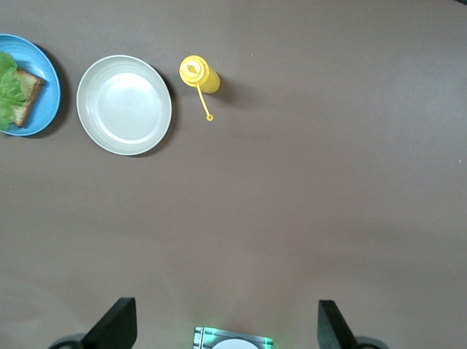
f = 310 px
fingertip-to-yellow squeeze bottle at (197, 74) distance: 417mm
